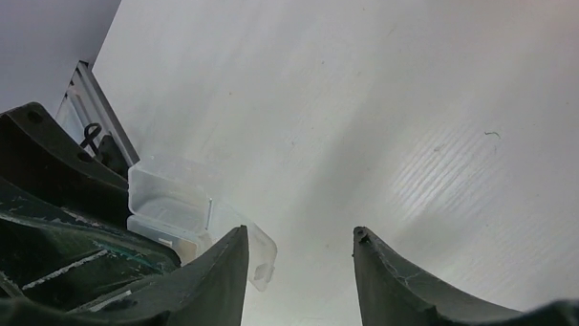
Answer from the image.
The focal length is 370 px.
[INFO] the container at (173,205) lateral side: Left
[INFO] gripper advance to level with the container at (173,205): 2 cm
